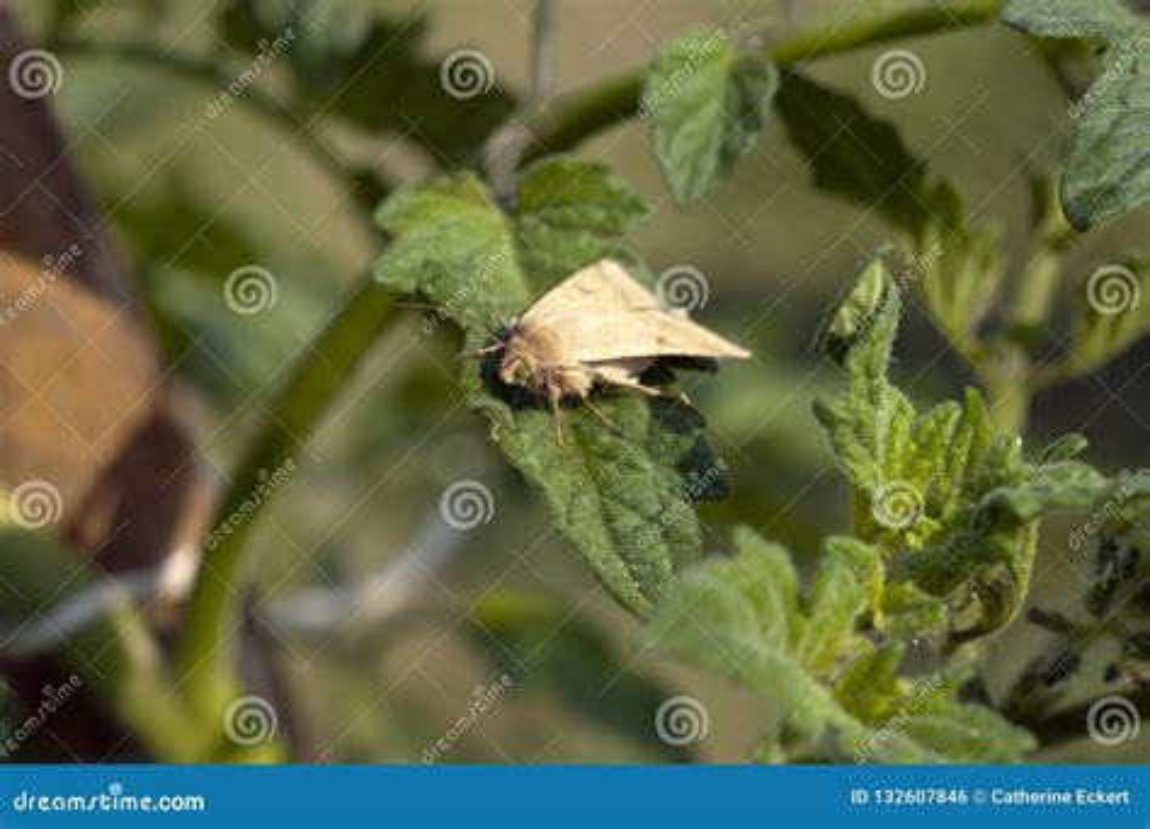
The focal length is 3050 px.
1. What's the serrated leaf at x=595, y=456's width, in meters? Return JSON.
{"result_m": 0.017}
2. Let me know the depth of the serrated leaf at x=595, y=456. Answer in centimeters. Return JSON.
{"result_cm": 21.3}
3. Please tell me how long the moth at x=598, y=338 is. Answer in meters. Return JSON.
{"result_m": 0.020}
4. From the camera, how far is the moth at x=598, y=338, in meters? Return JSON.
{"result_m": 0.221}
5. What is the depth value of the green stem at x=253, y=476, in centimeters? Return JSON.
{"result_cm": 24.9}
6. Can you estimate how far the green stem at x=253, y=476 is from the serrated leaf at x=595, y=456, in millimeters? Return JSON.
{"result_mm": 45}
